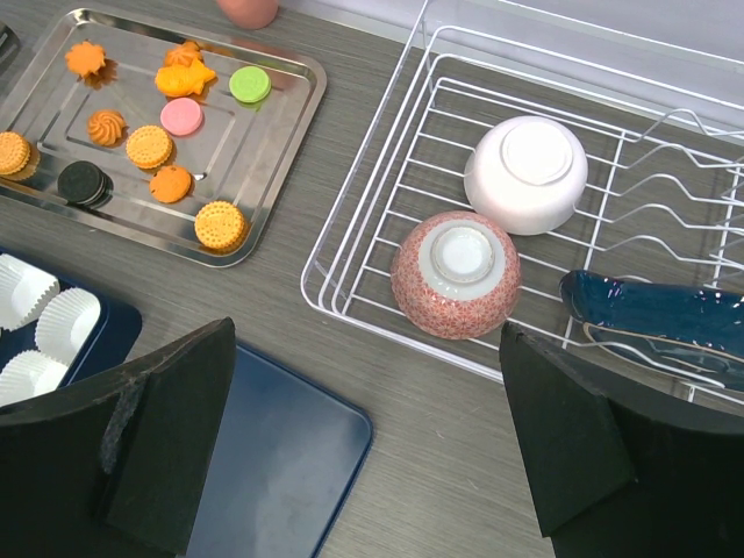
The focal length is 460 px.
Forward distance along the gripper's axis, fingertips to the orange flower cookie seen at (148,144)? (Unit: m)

about 0.330 m

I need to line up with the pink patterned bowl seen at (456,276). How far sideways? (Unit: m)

0.066 m to the right

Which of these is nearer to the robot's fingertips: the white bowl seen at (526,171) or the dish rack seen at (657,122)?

the white bowl

